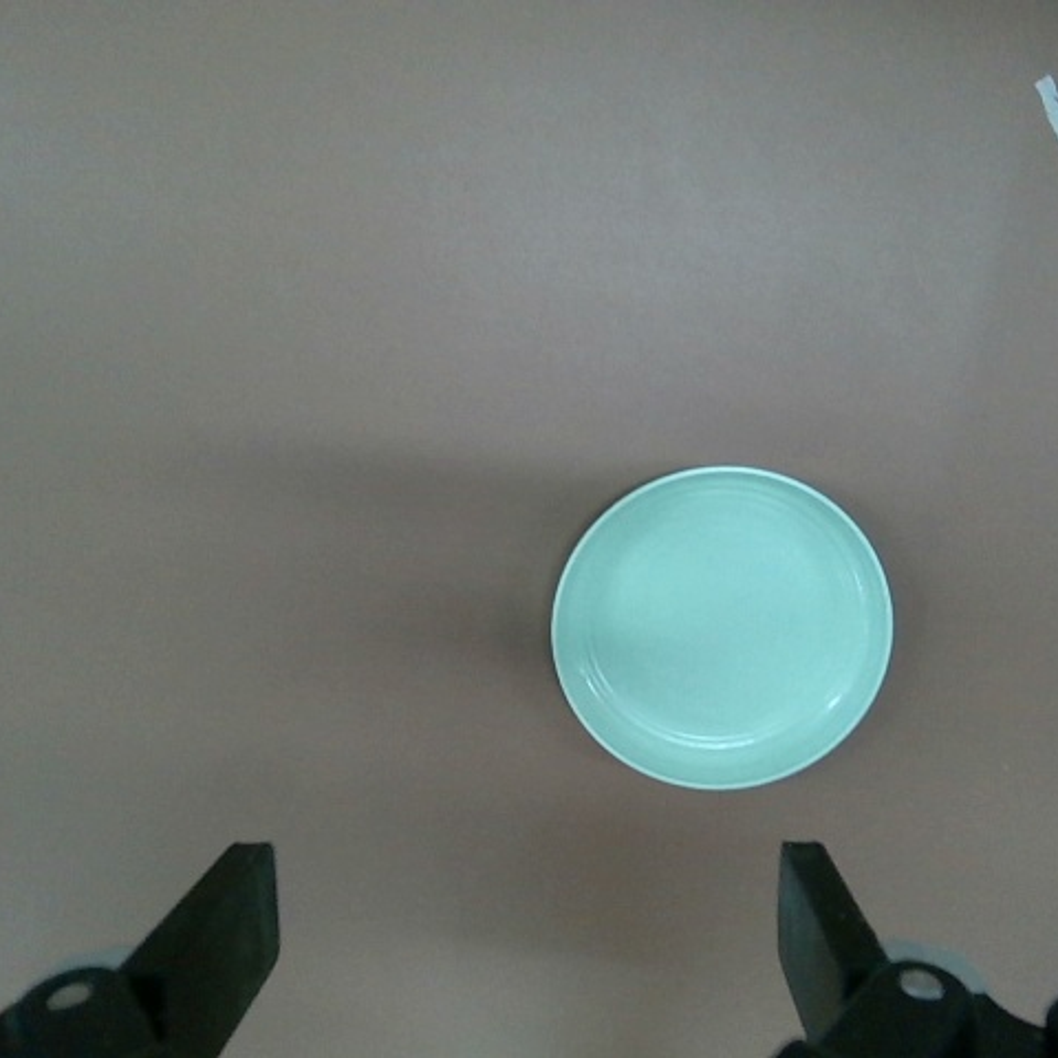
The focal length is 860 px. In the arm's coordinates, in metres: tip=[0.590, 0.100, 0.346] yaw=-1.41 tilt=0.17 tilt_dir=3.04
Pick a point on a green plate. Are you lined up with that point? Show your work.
Green plate: pixel (721, 607)
Spot straight below the gripper: (592, 495)
Offset right in the picture ≈ 0.076 m
Offset up in the picture ≈ -0.068 m
Picture right, in the arm's axes = (cos(yaw), sin(yaw)) = (cos(-1.41), sin(-1.41)) = (0.160, -0.987)
Picture up, in the arm's axes = (-sin(yaw), cos(yaw)) = (0.987, 0.160)
Move = offset right · picture right + offset up · picture up = 0.076 · (0.160, -0.987) + (-0.068) · (0.987, 0.160) = (-0.055, -0.086) m
Goal = tip + move = (0.590, 0.100) + (-0.055, -0.086) = (0.535, 0.014) m
Length of the move = √((-0.055)² + (-0.086)²) = 0.102 m
Lined up (within 0.02 m)? 0.102 ≥ 0.02, so no
